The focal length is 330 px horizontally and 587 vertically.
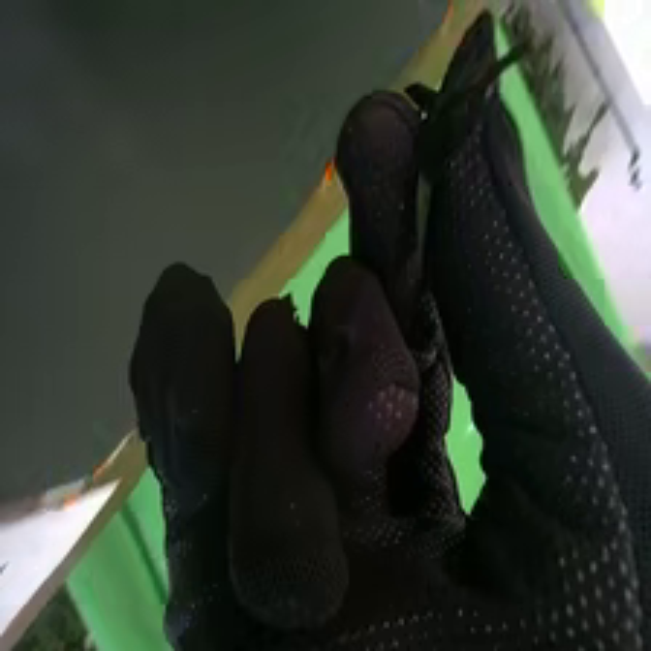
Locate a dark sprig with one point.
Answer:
[504,62]

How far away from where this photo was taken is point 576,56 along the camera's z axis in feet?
7.594

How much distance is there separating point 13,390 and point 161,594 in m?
1.248

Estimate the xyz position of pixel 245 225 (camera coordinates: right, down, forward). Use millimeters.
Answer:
(-69, -46, 273)

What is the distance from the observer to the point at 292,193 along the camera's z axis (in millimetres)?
303

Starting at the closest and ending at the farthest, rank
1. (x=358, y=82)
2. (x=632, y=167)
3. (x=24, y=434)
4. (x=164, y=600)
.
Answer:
(x=24, y=434)
(x=358, y=82)
(x=164, y=600)
(x=632, y=167)

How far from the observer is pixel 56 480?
25.9cm

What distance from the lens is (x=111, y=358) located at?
236mm

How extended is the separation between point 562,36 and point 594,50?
8.24 inches

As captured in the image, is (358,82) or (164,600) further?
(164,600)

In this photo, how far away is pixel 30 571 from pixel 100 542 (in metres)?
1.095

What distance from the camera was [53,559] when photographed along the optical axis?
34.6 centimetres

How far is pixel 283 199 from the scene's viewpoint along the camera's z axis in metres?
0.298

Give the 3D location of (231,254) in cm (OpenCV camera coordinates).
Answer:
(-8.3, -3.3, 27.8)

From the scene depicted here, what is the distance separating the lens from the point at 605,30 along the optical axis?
2.167 m

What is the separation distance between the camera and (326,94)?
0.839 ft

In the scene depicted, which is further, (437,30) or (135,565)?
(135,565)

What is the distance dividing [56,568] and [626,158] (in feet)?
10.237
